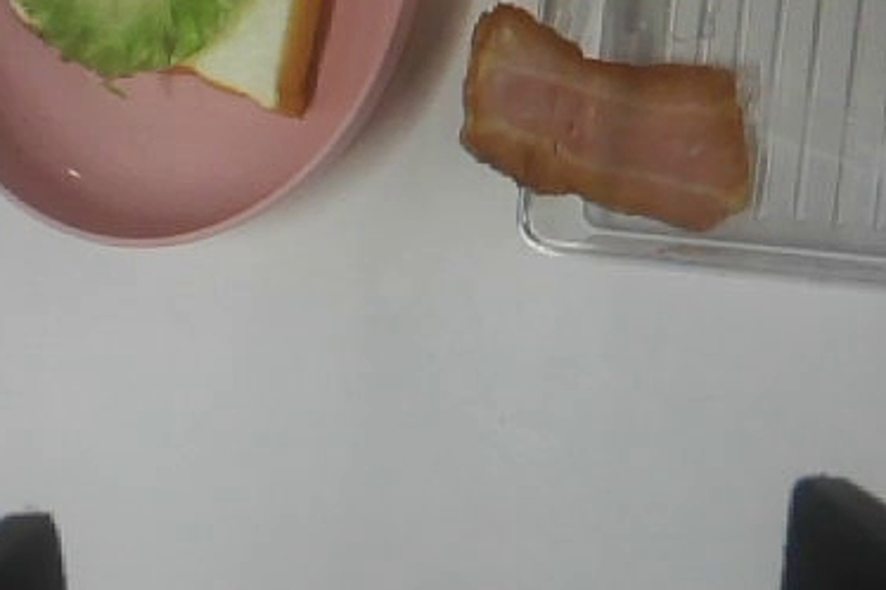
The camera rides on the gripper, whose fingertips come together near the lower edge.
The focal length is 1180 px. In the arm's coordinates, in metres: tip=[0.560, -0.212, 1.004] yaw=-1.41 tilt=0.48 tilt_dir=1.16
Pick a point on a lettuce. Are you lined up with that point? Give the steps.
Lettuce: pixel (122, 20)
Going straight down, the gripper lands at: (730, 293)
Error right in the picture: about -0.205 m
Error up in the picture: about 0.085 m
Picture right, in the arm's axes = (cos(yaw), sin(yaw)) = (cos(-1.41), sin(-1.41)) = (0.160, -0.987)
Picture up, in the arm's axes = (-sin(yaw), cos(yaw)) = (0.987, 0.160)
Move = error right * picture right + error up * picture up = -0.205 * (0.160, -0.987) + 0.085 * (0.987, 0.160) = (0.051, 0.216) m
Target = tip + move = (0.560, -0.212) + (0.051, 0.216) = (0.611, 0.004) m
Length of the move = sqrt(0.051^2 + 0.216^2) = 0.222 m
Lined up (within 0.02 m)? 0.222 >= 0.02, so no
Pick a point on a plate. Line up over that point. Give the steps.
Plate: pixel (174, 159)
Going straight down, the gripper lands at: (730, 293)
Error right in the picture: about -0.197 m
Error up in the picture: about 0.037 m
Picture right, in the arm's axes = (cos(yaw), sin(yaw)) = (cos(-1.41), sin(-1.41)) = (0.160, -0.987)
Picture up, in the arm's axes = (-sin(yaw), cos(yaw)) = (0.987, 0.160)
Move = error right * picture right + error up * picture up = -0.197 * (0.160, -0.987) + 0.037 * (0.987, 0.160) = (0.005, 0.200) m
Target = tip + move = (0.560, -0.212) + (0.005, 0.200) = (0.565, -0.012) m
Length of the move = sqrt(0.005^2 + 0.200^2) = 0.200 m
Lined up already (within 0.02 m)? 0.200 >= 0.02, so no
